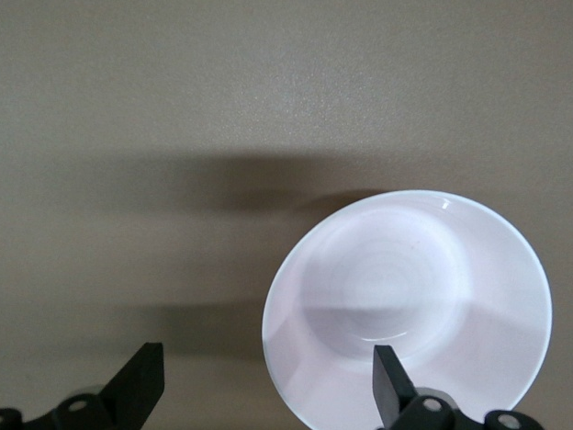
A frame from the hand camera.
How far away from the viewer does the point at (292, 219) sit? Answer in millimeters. 178 mm
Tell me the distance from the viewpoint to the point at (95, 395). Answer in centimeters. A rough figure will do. 11 cm
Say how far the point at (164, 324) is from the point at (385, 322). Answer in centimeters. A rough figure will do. 12 cm
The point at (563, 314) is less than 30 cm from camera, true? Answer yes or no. yes
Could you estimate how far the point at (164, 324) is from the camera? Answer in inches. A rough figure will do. 7 in
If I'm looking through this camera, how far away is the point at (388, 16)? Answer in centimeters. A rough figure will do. 16 cm
